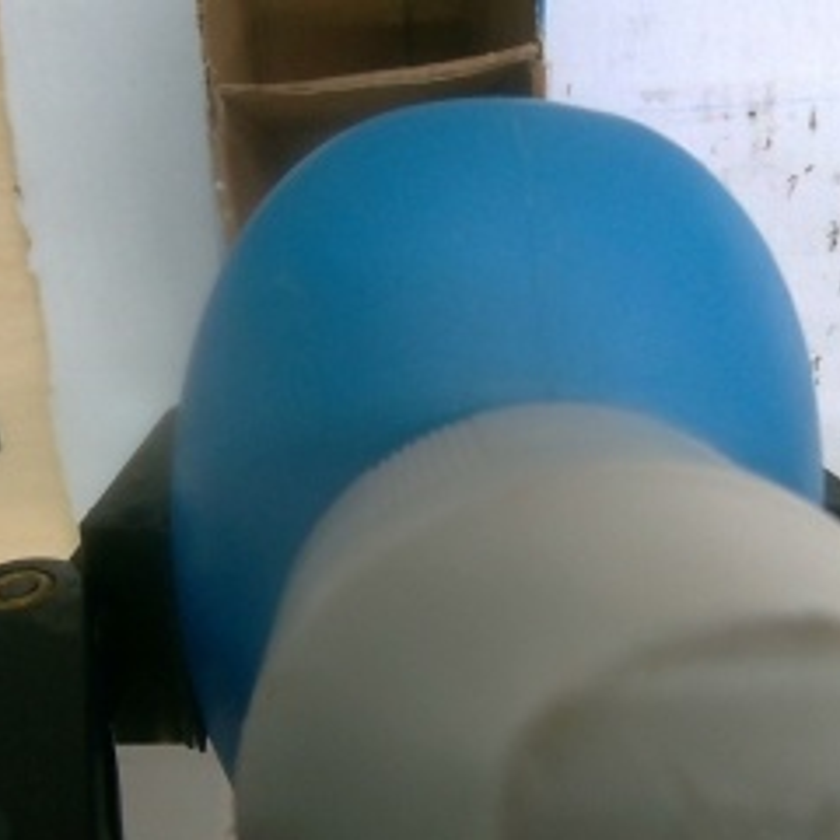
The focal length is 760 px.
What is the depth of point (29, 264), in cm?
40.3
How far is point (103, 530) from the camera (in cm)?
9.3
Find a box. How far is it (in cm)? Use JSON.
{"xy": [316, 61], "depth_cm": 36.8}
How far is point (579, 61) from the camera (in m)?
0.37
